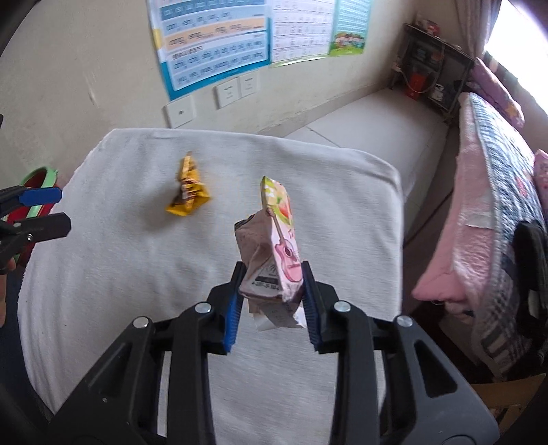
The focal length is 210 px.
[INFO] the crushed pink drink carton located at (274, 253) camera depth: 0.10 m
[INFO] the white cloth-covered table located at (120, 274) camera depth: 0.18 m
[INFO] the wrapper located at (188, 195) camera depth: 0.20 m
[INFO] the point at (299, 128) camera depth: 1.03 m
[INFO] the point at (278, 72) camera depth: 0.68 m
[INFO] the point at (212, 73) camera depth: 0.51 m
